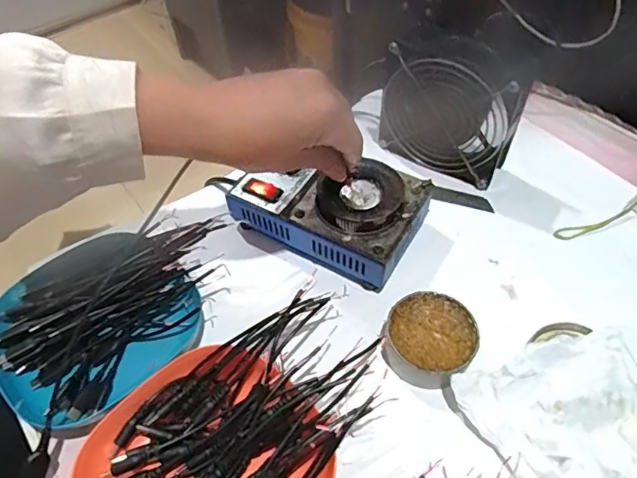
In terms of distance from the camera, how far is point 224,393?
0.333 m

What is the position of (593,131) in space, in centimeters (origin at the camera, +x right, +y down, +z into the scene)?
(28.4, -11.1, 51.6)

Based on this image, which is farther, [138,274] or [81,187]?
[138,274]

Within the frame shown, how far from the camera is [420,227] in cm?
44.0

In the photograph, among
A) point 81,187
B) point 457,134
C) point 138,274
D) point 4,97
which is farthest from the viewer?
point 457,134

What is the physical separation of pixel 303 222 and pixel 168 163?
700 millimetres

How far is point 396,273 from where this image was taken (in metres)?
0.413

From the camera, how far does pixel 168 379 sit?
0.337m

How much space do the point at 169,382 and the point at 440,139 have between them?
0.308m

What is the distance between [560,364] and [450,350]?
0.242 feet

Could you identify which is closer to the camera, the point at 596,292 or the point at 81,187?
the point at 81,187

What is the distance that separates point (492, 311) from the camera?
15.36 inches

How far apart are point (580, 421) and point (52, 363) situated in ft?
1.202

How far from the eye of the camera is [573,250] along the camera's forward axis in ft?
1.393

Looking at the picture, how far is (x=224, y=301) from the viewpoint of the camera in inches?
15.80

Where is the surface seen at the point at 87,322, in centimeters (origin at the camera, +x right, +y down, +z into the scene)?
(-16.9, 6.1, 36.7)

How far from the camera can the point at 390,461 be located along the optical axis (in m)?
0.324

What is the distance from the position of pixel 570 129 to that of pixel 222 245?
0.375 meters

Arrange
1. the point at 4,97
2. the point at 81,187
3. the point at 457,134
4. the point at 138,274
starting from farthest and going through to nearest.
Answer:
the point at 457,134, the point at 138,274, the point at 81,187, the point at 4,97

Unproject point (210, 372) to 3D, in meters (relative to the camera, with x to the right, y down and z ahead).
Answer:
(-0.073, 0.090, 0.337)

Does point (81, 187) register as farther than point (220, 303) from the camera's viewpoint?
No

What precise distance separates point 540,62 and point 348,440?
0.449 meters

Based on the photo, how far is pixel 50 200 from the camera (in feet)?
1.040
